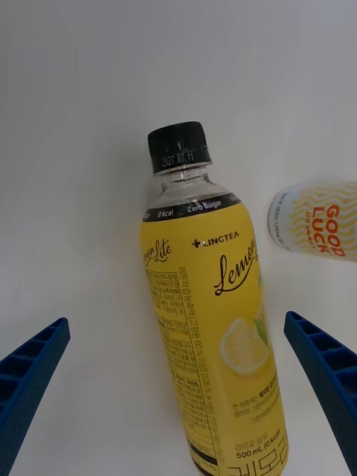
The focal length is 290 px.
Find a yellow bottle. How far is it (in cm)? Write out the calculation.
Pixel: (207, 320)
Edge pixels: (155, 311), (263, 293)
Apparent span = √((263 - 155)² + (311 - 293)²) = 109 px
Real span ≈ 5.8 cm
Depth = focal length · real span / apparent span = 290 · 5.8 / 109 = 15.4 cm
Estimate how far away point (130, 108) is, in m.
0.177
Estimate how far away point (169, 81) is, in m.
0.185
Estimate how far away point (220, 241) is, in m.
0.135
